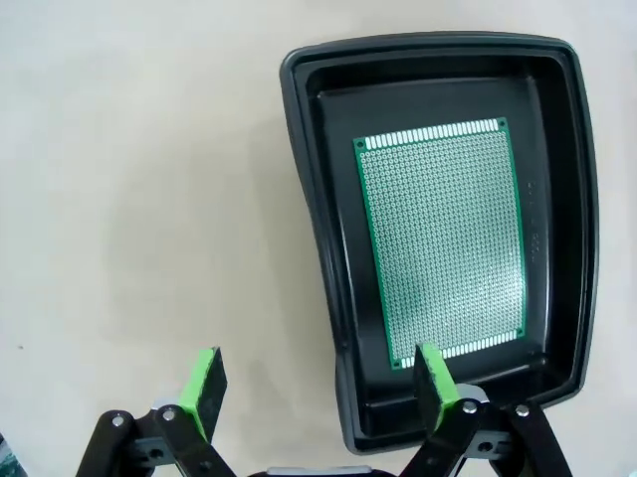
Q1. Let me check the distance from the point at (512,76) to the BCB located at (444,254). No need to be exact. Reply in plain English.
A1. Approximately 100 mm.

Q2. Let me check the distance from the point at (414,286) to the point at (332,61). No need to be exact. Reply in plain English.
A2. Approximately 112 mm.

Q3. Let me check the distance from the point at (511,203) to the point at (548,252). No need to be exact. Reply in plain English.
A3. Approximately 38 mm.

